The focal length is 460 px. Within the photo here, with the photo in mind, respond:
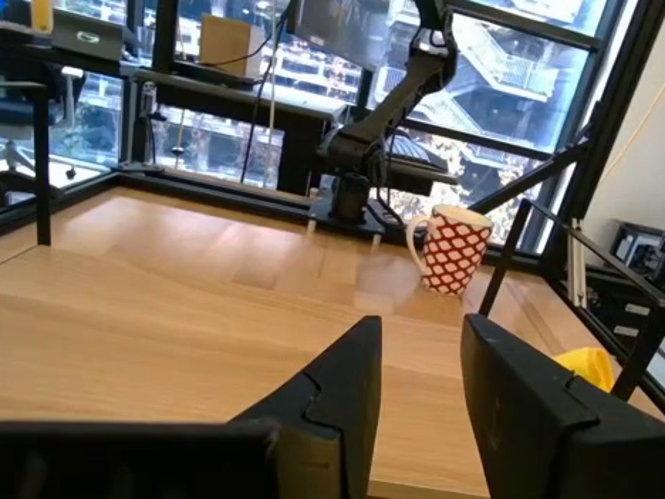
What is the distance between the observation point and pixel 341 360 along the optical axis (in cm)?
7.8

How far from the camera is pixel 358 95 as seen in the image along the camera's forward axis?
1387 millimetres

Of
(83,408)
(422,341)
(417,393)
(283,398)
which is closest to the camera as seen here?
(283,398)

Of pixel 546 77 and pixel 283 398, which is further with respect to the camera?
pixel 546 77

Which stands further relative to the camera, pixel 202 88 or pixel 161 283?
pixel 202 88

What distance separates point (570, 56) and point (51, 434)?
11.113ft

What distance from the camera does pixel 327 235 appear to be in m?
0.76

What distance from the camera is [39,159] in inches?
15.39

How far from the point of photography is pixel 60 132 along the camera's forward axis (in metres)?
2.63

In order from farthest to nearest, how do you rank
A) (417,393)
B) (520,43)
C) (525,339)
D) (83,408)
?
(520,43), (525,339), (417,393), (83,408)

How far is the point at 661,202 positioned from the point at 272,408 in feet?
11.83

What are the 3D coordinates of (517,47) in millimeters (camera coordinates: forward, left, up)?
(2793, -1168, 1273)

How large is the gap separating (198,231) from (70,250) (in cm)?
23.7

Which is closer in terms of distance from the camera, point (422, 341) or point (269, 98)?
point (422, 341)

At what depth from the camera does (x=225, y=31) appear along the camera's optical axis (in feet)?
3.59

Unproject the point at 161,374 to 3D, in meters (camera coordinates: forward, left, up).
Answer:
(0.299, 0.106, -0.079)

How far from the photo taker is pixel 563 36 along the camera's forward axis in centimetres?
274.2

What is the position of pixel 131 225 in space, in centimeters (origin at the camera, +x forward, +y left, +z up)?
(63.6, 26.2, 3.1)

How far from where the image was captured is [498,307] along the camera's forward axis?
60.4 centimetres

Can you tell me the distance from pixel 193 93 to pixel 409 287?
728 millimetres

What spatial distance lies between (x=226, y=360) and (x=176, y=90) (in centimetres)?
89.8

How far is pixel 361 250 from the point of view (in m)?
0.71

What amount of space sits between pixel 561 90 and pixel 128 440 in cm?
335.8
